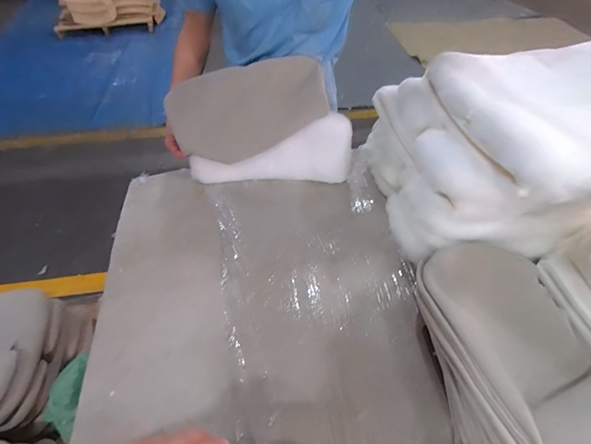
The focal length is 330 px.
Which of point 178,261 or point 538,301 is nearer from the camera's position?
point 538,301

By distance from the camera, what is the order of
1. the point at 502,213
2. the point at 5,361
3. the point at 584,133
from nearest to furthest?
the point at 584,133 → the point at 502,213 → the point at 5,361

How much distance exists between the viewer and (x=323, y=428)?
60.2 centimetres

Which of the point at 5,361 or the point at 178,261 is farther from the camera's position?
the point at 5,361

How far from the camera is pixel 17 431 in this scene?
101.5cm

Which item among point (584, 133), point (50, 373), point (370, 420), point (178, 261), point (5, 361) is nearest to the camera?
point (584, 133)

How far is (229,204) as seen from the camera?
959mm

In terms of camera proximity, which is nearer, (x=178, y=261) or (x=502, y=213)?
(x=502, y=213)

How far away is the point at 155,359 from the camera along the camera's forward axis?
0.684 m

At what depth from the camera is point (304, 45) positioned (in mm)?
866

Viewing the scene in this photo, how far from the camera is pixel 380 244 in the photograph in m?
0.874

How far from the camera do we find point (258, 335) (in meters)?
0.716

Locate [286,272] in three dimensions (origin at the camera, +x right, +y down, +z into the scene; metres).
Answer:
(-0.023, 0.122, 0.807)

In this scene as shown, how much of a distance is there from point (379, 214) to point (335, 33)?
0.495 meters

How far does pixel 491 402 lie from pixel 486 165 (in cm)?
42.1

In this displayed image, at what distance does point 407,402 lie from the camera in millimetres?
631

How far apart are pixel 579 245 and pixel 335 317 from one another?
0.557 metres

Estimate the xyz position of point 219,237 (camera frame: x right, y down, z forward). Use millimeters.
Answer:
(-204, 42, 888)

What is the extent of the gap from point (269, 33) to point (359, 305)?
70.5 cm

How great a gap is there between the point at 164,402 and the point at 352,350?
0.382 metres

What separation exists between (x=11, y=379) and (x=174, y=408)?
0.751 metres

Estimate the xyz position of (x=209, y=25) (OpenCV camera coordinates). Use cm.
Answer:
(-24.9, -56.9, 96.6)

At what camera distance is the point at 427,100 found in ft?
2.622
